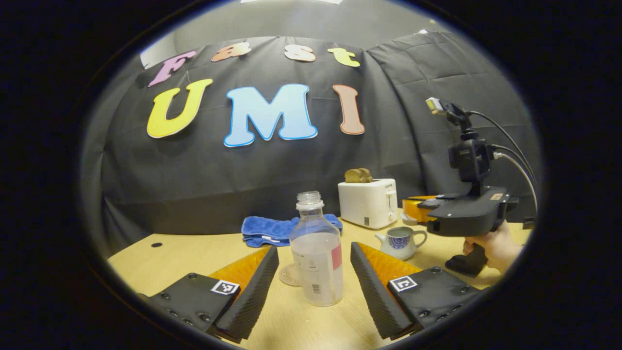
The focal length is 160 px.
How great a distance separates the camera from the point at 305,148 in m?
0.611

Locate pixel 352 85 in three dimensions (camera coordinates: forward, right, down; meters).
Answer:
(0.733, 0.243, -0.615)

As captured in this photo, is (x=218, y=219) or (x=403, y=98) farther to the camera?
(x=403, y=98)

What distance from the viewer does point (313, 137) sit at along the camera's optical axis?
624 millimetres

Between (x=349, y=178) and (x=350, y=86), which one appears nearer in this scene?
(x=349, y=178)

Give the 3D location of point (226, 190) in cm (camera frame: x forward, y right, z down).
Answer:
(52.2, -32.0, 5.3)

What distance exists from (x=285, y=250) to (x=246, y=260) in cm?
31.1

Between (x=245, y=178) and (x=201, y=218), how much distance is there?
0.279 meters

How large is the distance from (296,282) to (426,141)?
88.7 centimetres

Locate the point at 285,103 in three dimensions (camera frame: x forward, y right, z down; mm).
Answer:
(593, -112, -368)

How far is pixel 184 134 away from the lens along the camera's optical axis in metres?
0.470

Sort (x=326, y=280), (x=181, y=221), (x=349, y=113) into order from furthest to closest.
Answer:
(x=349, y=113)
(x=181, y=221)
(x=326, y=280)

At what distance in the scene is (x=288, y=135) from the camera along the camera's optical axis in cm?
59.0

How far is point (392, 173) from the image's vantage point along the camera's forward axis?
748mm

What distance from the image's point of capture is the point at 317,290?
15.2 centimetres

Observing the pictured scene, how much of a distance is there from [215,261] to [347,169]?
2.066ft

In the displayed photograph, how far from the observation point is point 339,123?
0.674 m

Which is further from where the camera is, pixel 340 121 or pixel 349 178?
pixel 340 121

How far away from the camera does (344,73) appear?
2.391 feet

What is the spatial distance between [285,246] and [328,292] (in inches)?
10.78

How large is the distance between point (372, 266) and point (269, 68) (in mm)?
920

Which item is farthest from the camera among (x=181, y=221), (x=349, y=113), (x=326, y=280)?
(x=349, y=113)

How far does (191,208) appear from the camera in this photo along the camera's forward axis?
487 mm
